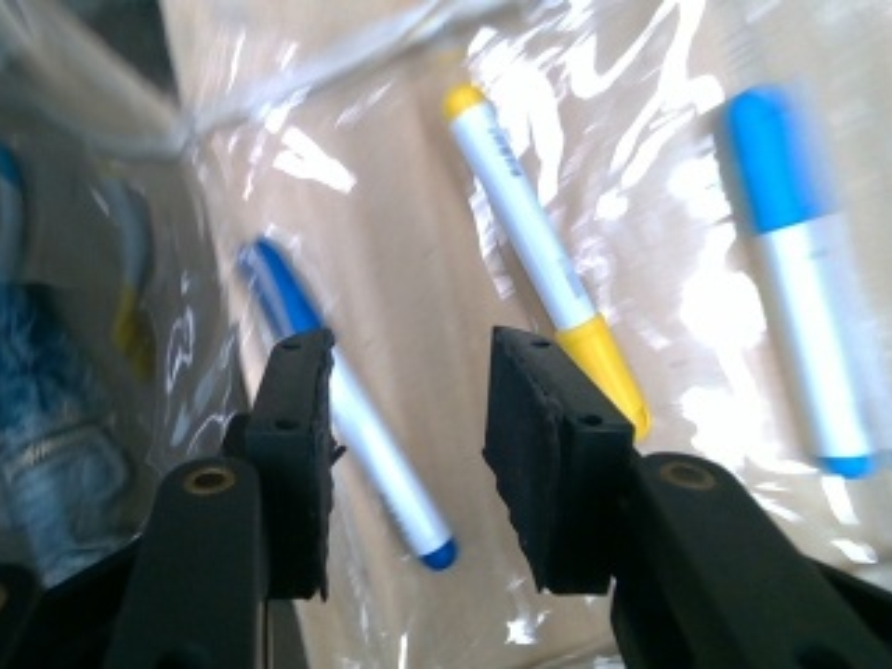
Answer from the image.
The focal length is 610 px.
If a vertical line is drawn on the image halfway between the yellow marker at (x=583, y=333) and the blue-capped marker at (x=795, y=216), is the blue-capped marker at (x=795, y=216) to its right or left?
Right

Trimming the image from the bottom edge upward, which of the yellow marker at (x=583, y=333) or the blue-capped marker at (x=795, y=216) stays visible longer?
The blue-capped marker

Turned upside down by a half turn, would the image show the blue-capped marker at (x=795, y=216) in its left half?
Yes

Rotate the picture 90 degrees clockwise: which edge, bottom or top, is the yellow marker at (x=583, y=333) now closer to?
Bottom

